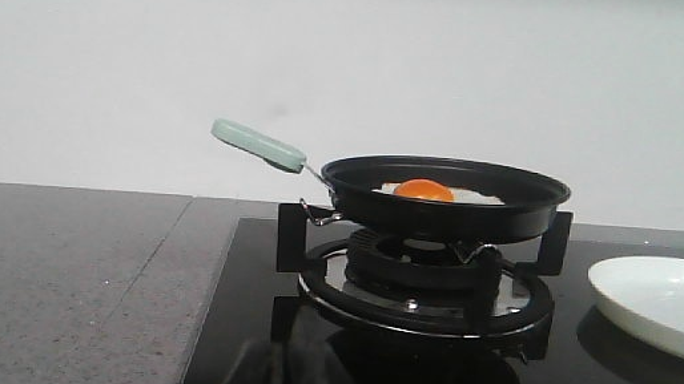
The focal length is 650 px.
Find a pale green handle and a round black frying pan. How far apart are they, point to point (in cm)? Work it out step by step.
Pale green handle: at (241, 136), depth: about 41.6 cm
Round black frying pan: at (370, 174), depth: about 50.4 cm
Difference in the image plane: about 9.4 cm
Depth difference = 50.4 - 41.6 = 8.8 cm
Straight-line distance = sqrt(difference in the image plane^2 + depth difference^2) = sqrt(9.4^2 + 8.8^2) = 12.9 cm
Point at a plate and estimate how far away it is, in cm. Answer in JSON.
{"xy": [660, 298], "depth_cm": 49.1}
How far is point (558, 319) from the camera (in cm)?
44.4
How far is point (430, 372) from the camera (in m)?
0.36
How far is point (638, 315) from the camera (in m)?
0.40
